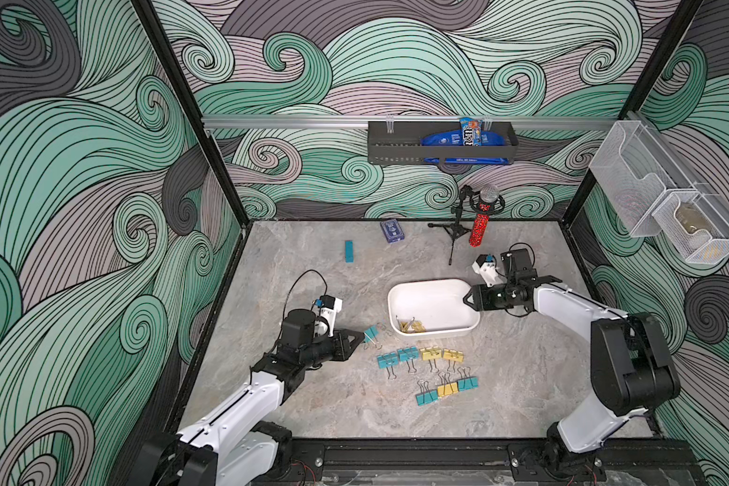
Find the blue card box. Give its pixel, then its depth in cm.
(393, 232), 118.0 cm
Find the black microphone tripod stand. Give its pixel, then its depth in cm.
(462, 205), 104.7 cm
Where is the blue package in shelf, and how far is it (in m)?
(454, 137), 0.938 m
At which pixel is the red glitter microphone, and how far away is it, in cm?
(490, 193), 92.0 cm
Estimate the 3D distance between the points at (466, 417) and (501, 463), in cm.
11.4
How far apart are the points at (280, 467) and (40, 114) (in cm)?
74.1
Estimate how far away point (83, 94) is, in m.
0.630
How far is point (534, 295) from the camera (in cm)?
67.3
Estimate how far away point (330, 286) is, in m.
1.047
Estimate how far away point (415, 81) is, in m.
0.899
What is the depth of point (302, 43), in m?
0.833
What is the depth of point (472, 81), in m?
0.904
